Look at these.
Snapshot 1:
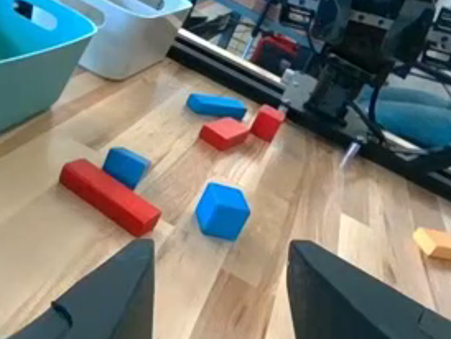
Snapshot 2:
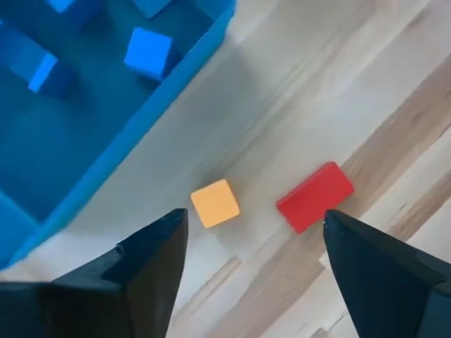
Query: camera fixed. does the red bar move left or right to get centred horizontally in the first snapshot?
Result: right
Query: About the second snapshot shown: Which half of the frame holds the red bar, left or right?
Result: right
